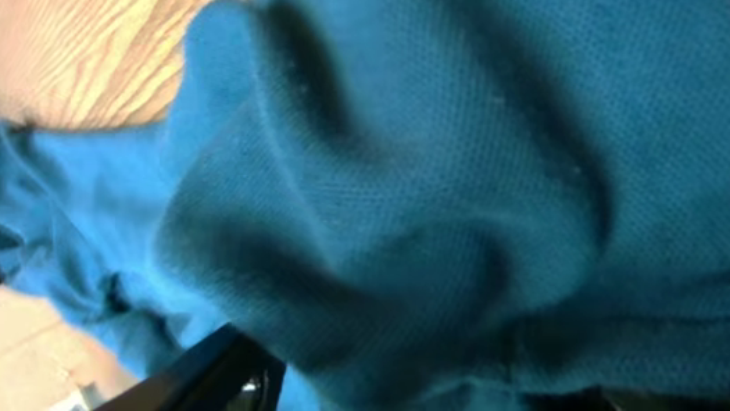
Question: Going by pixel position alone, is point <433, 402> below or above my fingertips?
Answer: below

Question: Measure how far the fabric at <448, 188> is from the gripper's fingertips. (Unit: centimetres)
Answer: ~3.5 centimetres

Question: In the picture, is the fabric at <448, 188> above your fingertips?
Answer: yes

